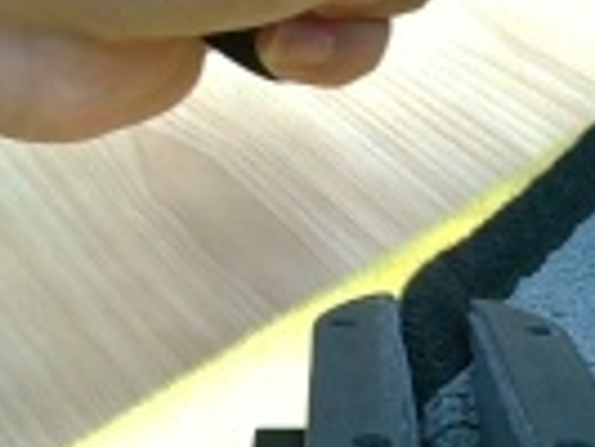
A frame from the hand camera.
The spot at (131, 386) sits 22 centimetres from the camera.
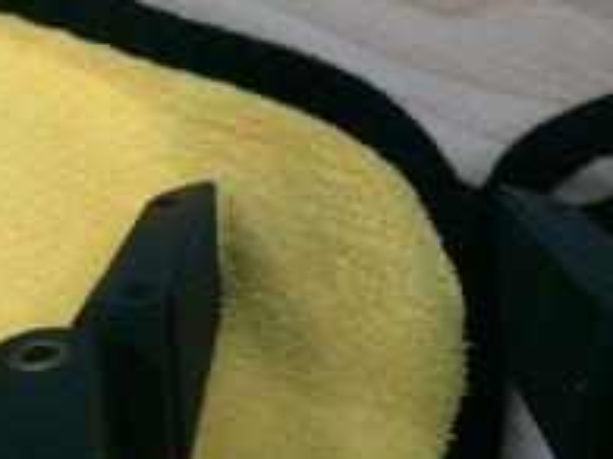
The spot at (284, 400) sits 9 centimetres from the camera.
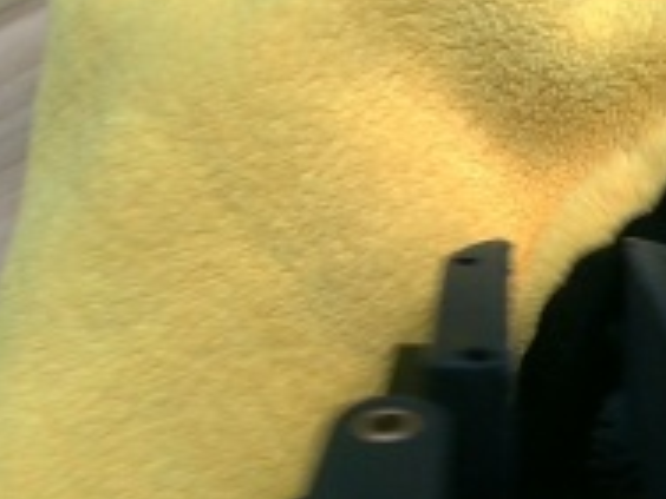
The spot at (611, 309) sits 9 centimetres from the camera.
